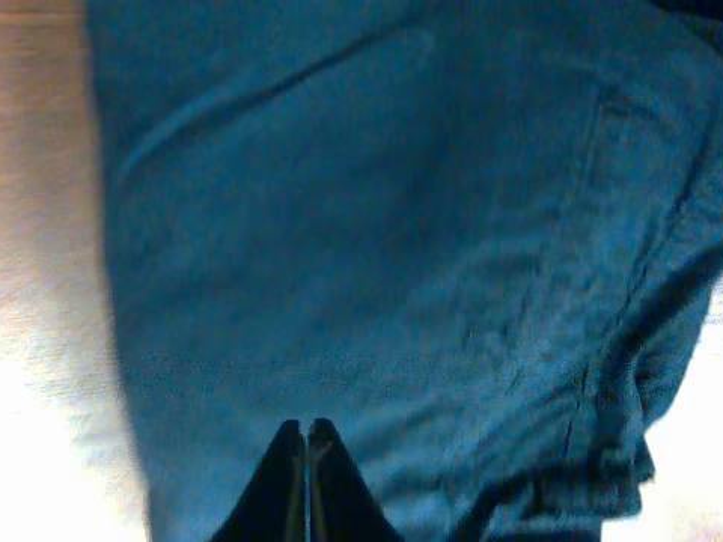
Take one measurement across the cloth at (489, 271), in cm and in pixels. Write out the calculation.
Real size ≈ 26.9 cm
Edges: (109, 271), (722, 271)
Apparent size = 722 - 109 = 613 px
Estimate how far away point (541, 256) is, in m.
0.208
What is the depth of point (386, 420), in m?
0.227
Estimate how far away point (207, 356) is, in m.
0.204
